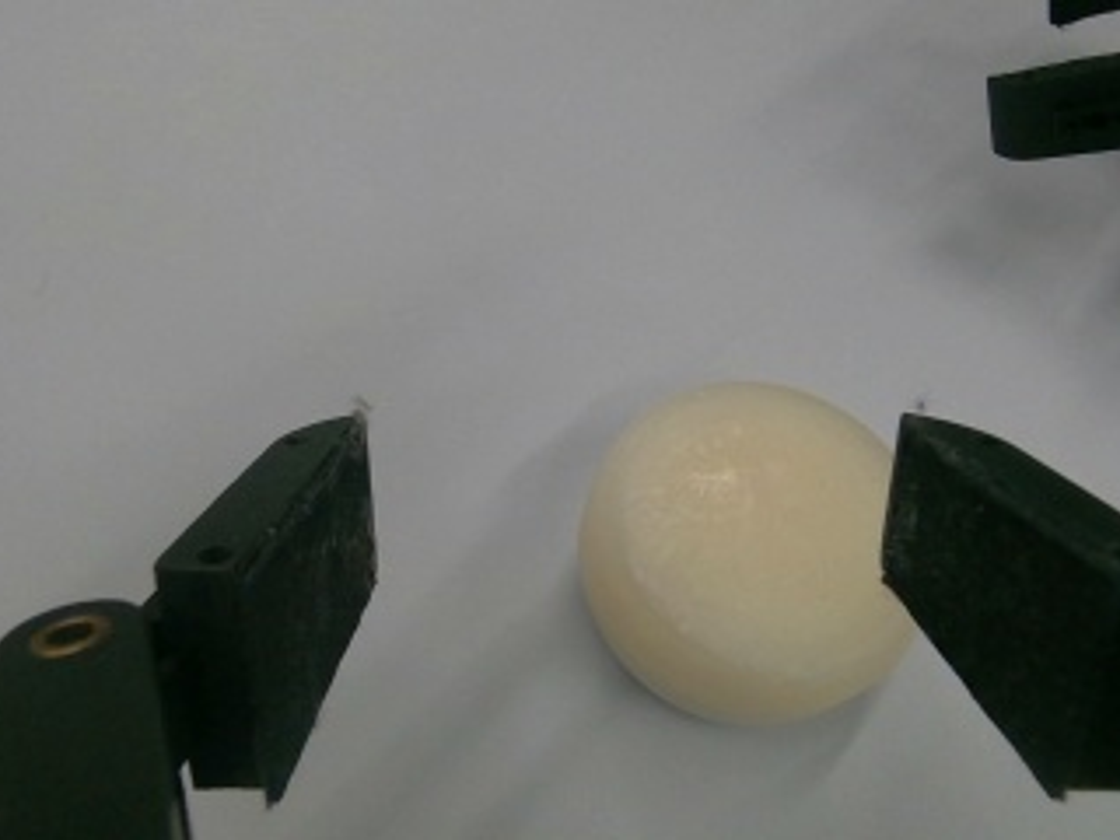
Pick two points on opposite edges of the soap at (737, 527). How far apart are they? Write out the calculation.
Real size ≈ 6.5 cm
Endpoints: (720, 387), (762, 724)
Size in the image = √((762 - 720)² + (724 - 387)²) = 340 px
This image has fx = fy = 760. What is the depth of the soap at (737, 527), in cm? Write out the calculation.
Distance = focal length × real size / size in the image = 760 × 6.5 / 340 = 14.5 cm
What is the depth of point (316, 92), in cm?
26.1
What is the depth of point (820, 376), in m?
0.204
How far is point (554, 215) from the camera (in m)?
0.234
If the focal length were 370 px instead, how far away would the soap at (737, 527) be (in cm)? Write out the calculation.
Distance = focal length × real size / size in the image = 370 × 6.5 / 340 = 7.1 cm
